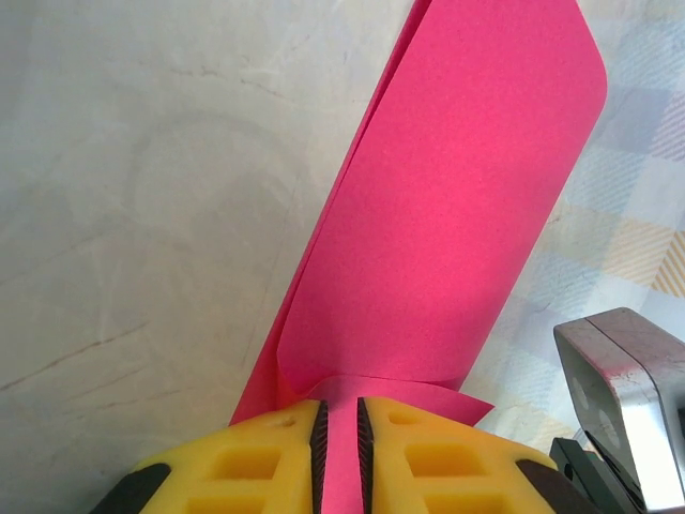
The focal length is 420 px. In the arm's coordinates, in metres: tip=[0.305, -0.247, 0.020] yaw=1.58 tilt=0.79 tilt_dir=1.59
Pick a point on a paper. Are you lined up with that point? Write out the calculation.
Paper: pixel (486, 106)
Spot straight below the gripper: (329, 409)
Gap right in the image: about 0.049 m
Gap up in the image: about 0.062 m
Image right, in the arm's axes = (cos(yaw), sin(yaw)) = (cos(1.58), sin(1.58)) = (-0.009, 1.000)
Image up, in the arm's axes = (-sin(yaw), cos(yaw)) = (-1.000, -0.009)
Move = gap right * image right + gap up * image up = 0.049 * (-0.009, 1.000) + 0.062 * (-1.000, -0.009) = (-0.062, 0.048) m
Target = tip + move = (0.305, -0.247) + (-0.062, 0.048) = (0.243, -0.199) m
Distance to move = sqrt((-0.062)^2 + 0.048^2) = 0.078 m
Lined up (within 0.02 m)? 0.078 >= 0.02, so no
